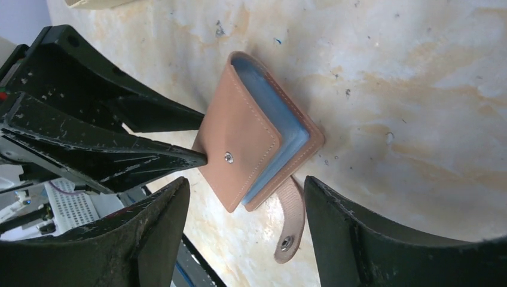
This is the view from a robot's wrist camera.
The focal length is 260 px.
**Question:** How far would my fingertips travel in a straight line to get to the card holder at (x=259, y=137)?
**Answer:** 1.0 inches in a straight line.

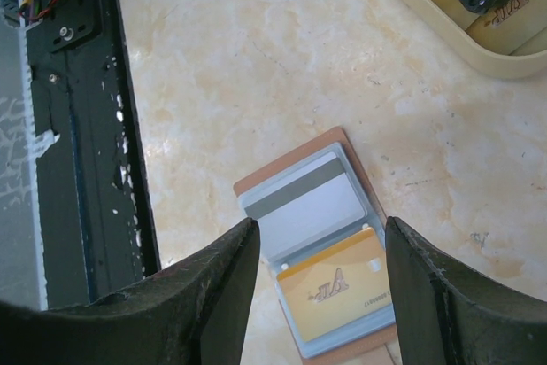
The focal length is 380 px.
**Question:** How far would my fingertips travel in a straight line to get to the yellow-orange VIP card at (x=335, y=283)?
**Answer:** 5.6 inches in a straight line.

